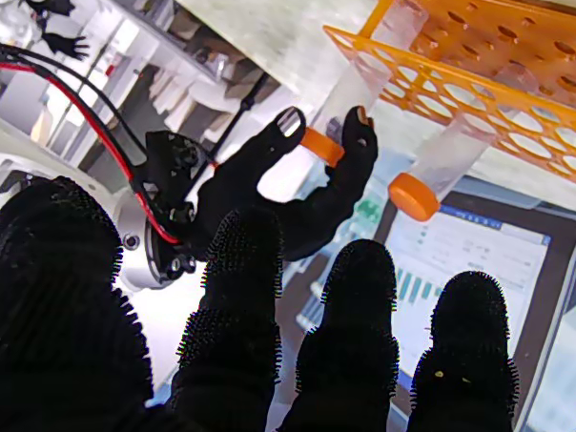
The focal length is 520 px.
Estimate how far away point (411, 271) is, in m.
0.900
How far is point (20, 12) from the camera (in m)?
1.648
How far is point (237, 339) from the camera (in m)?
0.117
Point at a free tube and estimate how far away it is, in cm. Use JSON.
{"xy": [415, 197], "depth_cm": 31.9}
